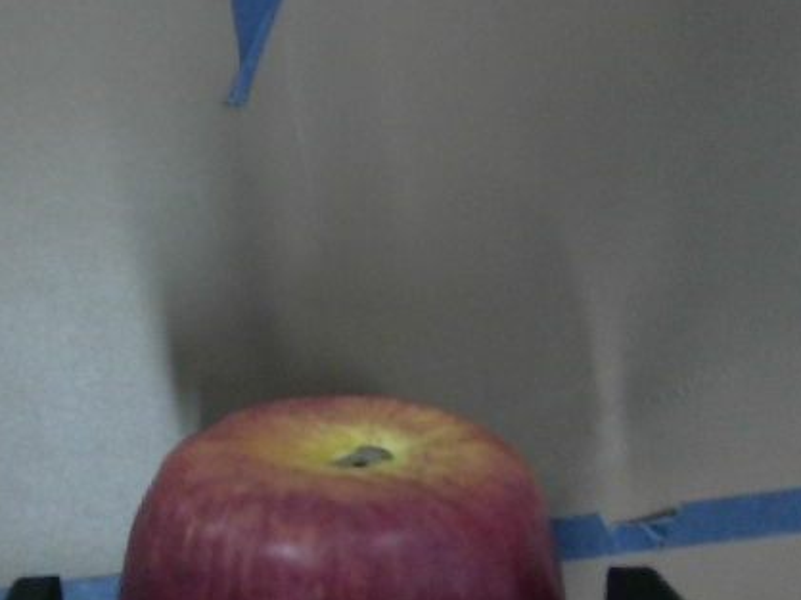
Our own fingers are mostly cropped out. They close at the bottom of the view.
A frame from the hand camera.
- Wrist camera up/down from the gripper's centerline toward the streaky red round apple: up
